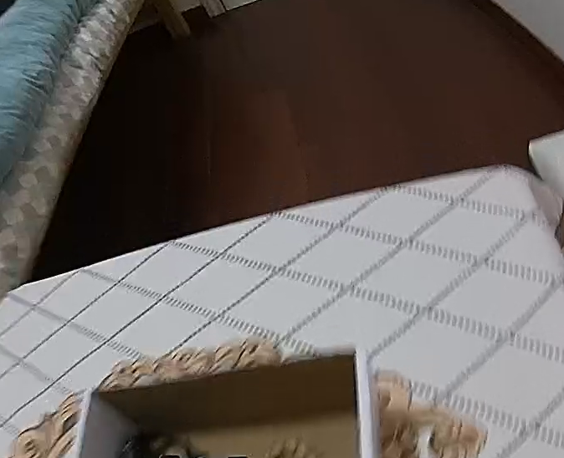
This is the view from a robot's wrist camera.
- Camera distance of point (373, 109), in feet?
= 4.4
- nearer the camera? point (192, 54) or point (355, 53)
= point (355, 53)
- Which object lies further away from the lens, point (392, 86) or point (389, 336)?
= point (392, 86)
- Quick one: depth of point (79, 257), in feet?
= 4.2
